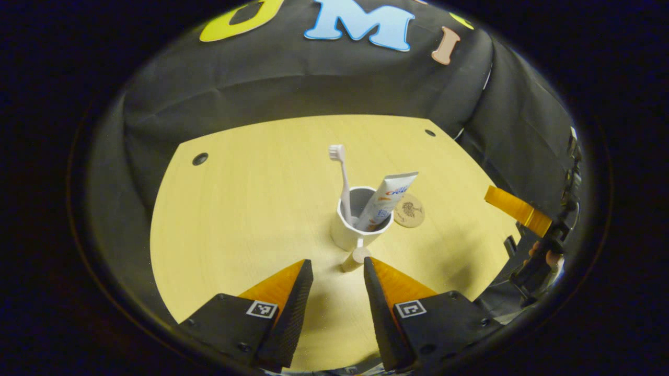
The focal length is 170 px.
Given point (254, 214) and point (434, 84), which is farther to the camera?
point (434, 84)

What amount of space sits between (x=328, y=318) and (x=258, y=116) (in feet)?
2.26

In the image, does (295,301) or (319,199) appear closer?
(295,301)

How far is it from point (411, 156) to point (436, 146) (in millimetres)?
198

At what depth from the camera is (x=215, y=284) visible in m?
0.20

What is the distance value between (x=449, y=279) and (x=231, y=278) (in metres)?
0.45

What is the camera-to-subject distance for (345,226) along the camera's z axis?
0.21m

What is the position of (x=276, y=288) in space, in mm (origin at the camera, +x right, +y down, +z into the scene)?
(-40, 75, 91)

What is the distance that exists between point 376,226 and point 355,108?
559mm

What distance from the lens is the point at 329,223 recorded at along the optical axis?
324mm

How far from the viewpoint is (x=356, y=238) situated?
220 millimetres

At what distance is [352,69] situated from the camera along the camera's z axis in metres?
0.43

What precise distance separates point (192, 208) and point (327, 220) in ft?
1.07

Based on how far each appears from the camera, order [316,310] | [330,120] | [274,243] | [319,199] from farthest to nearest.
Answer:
[330,120]
[319,199]
[274,243]
[316,310]

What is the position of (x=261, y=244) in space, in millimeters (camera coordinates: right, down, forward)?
(-137, 111, 276)

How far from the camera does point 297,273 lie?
0.379 ft

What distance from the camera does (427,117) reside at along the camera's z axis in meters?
0.67

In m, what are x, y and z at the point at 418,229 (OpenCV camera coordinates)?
(0.187, 0.096, 0.335)

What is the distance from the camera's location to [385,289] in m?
0.09

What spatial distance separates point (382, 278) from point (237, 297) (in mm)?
101

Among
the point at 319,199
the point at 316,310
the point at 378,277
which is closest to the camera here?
the point at 378,277

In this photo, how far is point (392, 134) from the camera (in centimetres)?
56.1

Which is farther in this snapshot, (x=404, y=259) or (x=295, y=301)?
(x=404, y=259)
